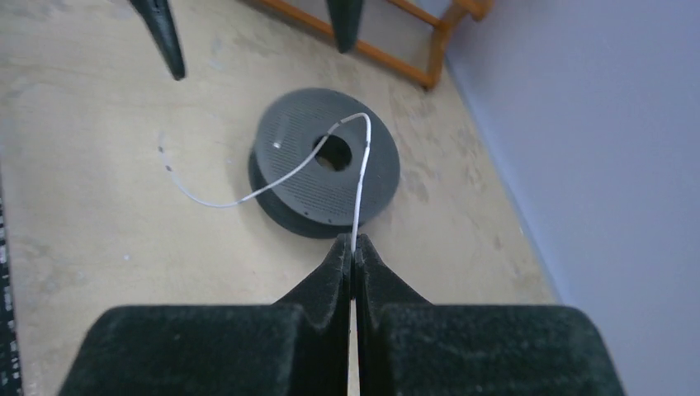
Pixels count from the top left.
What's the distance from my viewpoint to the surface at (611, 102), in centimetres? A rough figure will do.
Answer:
roughly 53 cm
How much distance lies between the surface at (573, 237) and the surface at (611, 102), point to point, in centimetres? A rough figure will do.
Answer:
roughly 22 cm
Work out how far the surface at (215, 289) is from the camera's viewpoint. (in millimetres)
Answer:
roughly 417 mm
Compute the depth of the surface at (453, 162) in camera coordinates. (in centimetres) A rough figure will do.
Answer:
roughly 64 cm
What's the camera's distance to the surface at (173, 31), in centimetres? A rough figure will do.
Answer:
roughly 14 cm
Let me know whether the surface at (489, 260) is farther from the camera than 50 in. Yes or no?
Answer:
no
